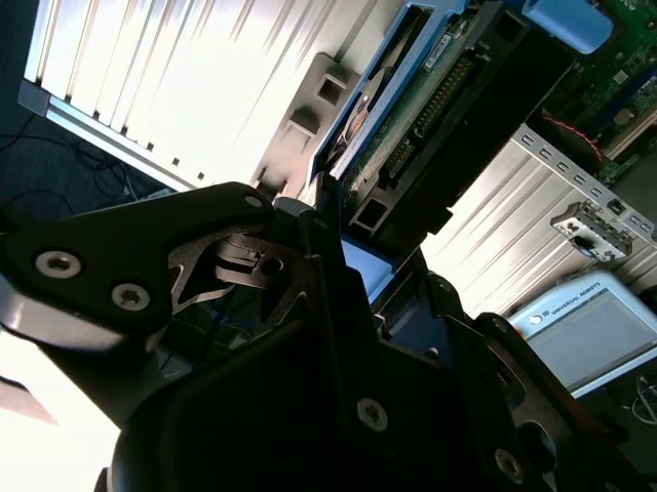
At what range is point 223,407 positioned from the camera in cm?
6.4

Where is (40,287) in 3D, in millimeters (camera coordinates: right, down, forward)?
(-45, 7, 64)

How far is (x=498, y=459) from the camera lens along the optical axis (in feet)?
0.24

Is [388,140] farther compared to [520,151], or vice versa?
[520,151]

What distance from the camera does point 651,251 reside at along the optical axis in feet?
1.95

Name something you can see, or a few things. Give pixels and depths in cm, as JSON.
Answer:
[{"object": "disk", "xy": [416, 117], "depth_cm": 12.1}]

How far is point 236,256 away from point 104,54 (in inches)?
20.86

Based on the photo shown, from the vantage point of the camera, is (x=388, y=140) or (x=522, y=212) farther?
(x=522, y=212)

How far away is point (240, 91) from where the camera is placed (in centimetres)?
51.8

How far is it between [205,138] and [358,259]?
0.48 m

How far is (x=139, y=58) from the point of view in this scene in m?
0.51

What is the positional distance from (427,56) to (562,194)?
0.51 meters

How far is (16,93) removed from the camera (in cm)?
137.6

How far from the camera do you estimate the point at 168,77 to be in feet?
1.69

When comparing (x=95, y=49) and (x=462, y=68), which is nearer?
(x=462, y=68)

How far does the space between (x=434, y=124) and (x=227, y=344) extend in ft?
6.30

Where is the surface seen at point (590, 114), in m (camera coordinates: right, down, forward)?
(0.318, -0.157, 0.484)

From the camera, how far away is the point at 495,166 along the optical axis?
0.54 m
